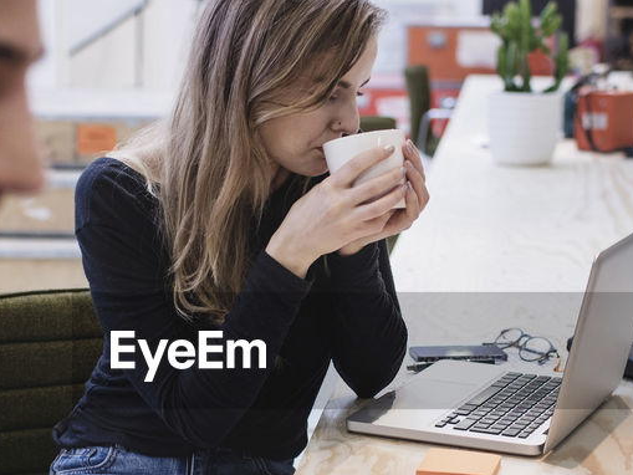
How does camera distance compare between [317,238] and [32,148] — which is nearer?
[32,148]

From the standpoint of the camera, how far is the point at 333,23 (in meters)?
1.80

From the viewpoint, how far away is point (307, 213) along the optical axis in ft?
5.50

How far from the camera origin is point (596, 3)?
15.2 meters

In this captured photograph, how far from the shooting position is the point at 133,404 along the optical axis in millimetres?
1771

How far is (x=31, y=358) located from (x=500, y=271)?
96cm

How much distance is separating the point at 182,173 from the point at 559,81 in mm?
2030

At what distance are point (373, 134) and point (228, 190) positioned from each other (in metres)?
0.21

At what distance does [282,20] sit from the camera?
1791 millimetres

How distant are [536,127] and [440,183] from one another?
393 millimetres

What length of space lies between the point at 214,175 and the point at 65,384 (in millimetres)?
398

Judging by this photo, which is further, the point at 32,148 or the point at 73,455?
the point at 73,455

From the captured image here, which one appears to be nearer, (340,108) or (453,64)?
(340,108)

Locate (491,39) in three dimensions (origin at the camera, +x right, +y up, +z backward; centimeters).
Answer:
(100, 113, -780)

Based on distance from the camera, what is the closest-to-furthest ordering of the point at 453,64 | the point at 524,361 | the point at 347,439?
the point at 347,439, the point at 524,361, the point at 453,64

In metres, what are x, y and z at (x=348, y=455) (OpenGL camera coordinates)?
(0.04, -0.26, -1.58)

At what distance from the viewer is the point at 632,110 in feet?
12.8

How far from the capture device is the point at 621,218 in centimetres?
297

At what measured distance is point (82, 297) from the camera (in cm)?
196

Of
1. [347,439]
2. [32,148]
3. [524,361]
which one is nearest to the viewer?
[32,148]

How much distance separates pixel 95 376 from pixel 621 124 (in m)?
2.43

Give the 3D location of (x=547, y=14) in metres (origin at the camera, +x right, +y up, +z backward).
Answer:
(0.68, 0.65, -4.00)

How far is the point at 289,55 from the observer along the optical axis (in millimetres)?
1789
